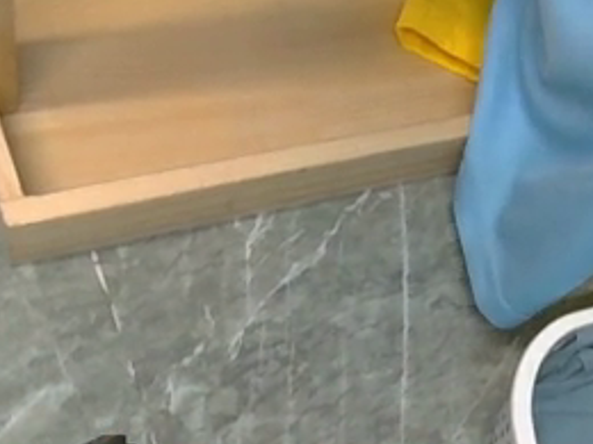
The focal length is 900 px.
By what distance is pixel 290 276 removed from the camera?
0.582 metres

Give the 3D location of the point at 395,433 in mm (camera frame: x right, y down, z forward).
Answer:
(62, 133, 549)

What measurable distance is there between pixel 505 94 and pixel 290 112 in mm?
159

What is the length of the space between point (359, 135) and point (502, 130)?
0.127 m

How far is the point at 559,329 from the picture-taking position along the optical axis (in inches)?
20.06

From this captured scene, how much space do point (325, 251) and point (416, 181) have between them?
0.092 m

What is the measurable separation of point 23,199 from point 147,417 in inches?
5.37

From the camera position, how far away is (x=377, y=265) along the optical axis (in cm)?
60.1

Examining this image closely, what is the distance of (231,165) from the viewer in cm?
54.7

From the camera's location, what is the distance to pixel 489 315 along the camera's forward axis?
584 mm

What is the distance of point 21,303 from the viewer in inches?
20.93

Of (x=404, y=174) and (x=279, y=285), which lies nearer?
(x=279, y=285)

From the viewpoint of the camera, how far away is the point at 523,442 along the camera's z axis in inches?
18.57

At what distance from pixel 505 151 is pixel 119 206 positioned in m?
0.226

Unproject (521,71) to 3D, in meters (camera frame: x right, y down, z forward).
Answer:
(0.130, -0.087, 0.520)

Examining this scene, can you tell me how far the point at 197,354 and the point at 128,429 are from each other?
60 millimetres

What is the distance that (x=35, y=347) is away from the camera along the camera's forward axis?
1.713 ft

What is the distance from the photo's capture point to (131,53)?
2.034 feet

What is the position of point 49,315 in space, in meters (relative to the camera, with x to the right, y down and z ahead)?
(-0.140, 0.055, 0.533)
